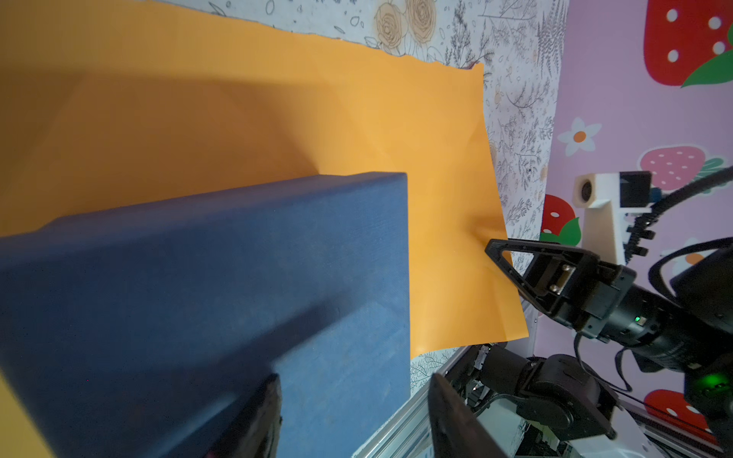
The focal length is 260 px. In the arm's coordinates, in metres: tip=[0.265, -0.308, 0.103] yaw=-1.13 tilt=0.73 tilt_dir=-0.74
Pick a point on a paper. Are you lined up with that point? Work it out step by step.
Paper: at (159, 100)
Going straight down, the gripper lands at: (323, 360)
Error right in the image: about -0.039 m
Error up in the image: about 0.103 m
Image right, in the arm's axes = (cos(yaw), sin(yaw)) = (cos(-1.13), sin(-1.13)) = (0.427, -0.904)
Image up, in the arm's axes = (-sin(yaw), cos(yaw)) = (0.904, 0.427)
Move = error right * image right + error up * image up = -0.039 * (0.427, -0.904) + 0.103 * (0.904, 0.427) = (0.076, 0.079) m
Target = tip + move = (0.265, -0.308) + (0.076, 0.079) = (0.341, -0.229) m
Length of the move = sqrt(0.076^2 + 0.079^2) = 0.110 m
Lined up (within 0.02 m)? 0.110 >= 0.02, so no
